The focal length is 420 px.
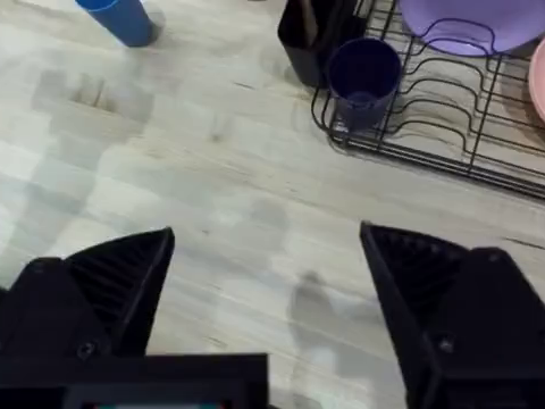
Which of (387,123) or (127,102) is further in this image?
(127,102)

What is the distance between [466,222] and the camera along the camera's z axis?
1.668 feet

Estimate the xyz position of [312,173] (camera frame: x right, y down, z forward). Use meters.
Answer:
(0.053, -0.041, 0.547)

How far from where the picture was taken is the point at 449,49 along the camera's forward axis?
1.769ft

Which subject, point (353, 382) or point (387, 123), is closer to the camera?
point (353, 382)

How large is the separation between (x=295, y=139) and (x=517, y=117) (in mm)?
274

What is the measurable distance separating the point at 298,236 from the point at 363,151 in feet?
0.459

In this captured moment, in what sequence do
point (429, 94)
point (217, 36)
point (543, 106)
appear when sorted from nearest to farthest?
point (543, 106) → point (429, 94) → point (217, 36)

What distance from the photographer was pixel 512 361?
0.116 m

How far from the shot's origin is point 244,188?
0.557 metres

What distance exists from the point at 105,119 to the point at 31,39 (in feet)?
0.669

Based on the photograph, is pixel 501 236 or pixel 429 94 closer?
pixel 501 236

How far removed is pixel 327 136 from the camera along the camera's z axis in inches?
21.76

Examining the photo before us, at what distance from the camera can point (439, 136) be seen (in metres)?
0.530

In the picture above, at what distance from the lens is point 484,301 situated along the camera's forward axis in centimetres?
13.6

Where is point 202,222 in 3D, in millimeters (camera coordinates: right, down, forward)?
(-94, 24, 557)

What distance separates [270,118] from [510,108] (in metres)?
0.301

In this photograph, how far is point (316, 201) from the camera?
0.539 meters

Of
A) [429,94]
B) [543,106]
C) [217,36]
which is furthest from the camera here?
[217,36]

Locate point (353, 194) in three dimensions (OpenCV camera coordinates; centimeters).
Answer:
(10.3, -1.3, 53.4)

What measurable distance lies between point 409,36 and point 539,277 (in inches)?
13.41

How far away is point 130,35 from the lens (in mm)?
590

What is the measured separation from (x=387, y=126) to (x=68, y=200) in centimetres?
45.6
